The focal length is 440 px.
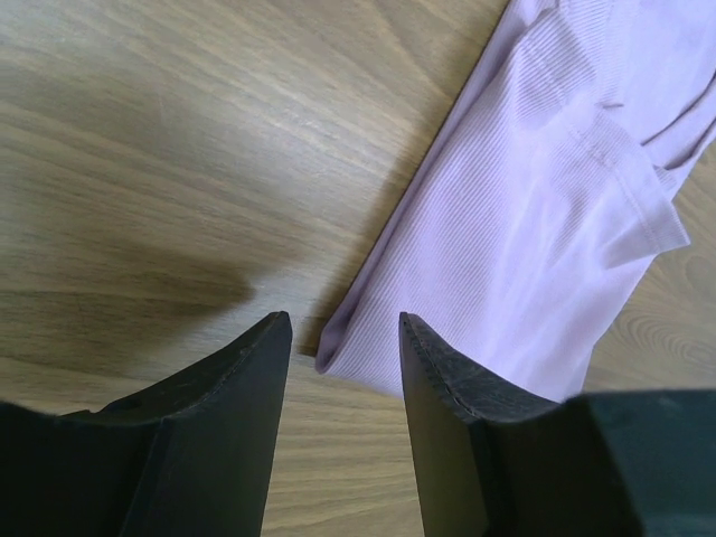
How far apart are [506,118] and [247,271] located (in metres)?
0.117

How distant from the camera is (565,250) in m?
0.238

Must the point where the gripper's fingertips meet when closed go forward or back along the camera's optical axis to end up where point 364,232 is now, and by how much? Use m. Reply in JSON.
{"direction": "forward", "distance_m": 0.028}

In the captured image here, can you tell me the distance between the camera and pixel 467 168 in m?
0.178

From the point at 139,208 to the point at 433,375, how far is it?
0.098 meters

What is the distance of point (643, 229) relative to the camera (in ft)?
0.869

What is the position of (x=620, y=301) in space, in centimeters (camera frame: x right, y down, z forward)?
(17.6, 1.8, 29.5)

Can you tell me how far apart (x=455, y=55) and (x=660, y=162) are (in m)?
0.195

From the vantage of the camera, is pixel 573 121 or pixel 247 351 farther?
pixel 573 121

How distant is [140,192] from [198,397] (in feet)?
0.251

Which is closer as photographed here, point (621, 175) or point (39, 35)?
point (39, 35)

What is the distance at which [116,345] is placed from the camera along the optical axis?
139 mm

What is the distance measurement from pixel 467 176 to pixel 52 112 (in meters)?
0.140

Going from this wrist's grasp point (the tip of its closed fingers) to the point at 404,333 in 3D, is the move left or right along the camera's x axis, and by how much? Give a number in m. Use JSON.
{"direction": "right", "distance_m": 0.019}

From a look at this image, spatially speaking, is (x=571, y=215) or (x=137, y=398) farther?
(x=571, y=215)

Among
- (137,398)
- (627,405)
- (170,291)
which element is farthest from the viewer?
(170,291)

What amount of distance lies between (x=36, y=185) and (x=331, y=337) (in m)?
0.111

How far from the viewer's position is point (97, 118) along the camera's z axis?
0.116 meters

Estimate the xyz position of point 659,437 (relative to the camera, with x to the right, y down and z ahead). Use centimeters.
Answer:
(2.2, 1.2, 3.2)

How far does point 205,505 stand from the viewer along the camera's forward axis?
0.239 ft

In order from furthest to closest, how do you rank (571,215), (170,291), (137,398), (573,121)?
(571,215)
(573,121)
(170,291)
(137,398)

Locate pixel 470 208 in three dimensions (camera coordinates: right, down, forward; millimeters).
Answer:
(46, -28, 183)

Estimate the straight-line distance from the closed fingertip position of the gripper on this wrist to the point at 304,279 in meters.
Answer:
0.029

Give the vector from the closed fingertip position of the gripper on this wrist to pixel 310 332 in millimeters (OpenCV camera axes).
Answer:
(-15, 7, 30)

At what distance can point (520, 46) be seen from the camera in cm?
16.8

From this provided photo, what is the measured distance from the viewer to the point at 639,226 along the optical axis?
26.2 centimetres

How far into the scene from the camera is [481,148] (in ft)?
0.579
